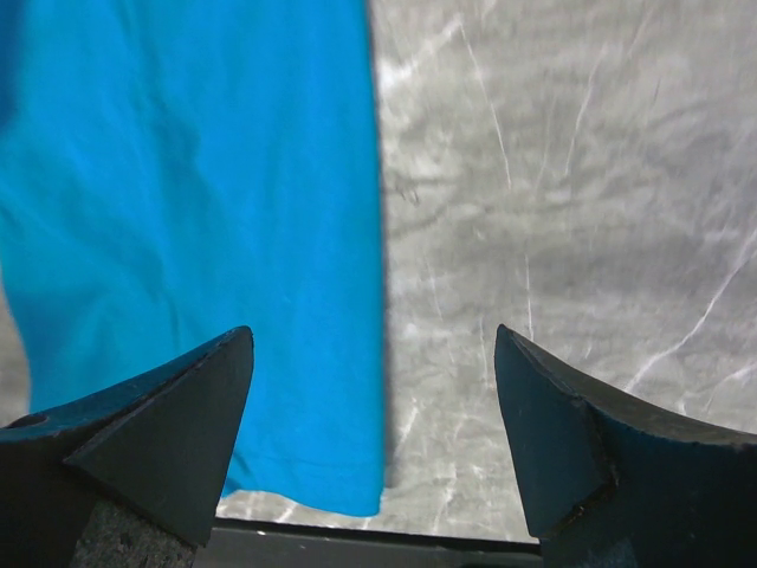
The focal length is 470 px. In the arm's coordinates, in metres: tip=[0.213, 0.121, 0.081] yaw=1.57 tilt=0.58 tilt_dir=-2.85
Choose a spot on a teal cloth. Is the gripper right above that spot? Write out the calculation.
Teal cloth: pixel (191, 198)
Going straight down, the gripper lands at: (407, 271)
Offset right in the image ≈ -0.103 m
Offset up in the image ≈ 0.033 m
Image right, in the arm's axes = (cos(yaw), sin(yaw)) = (cos(1.57), sin(1.57)) = (0.001, 1.000)
Image up, in the arm's axes = (-sin(yaw), cos(yaw)) = (-1.000, 0.001)
Move = offset right × image right + offset up × image up = -0.103 × (0.001, 1.000) + 0.033 × (-1.000, 0.001) = (-0.033, -0.103) m
Target = tip + move = (0.213, 0.121) + (-0.033, -0.103) = (0.180, 0.018) m
Length of the move = √((-0.033)² + (-0.103)²) = 0.108 m
Lined up (within 0.02 m)? 0.108 ≥ 0.02, so no
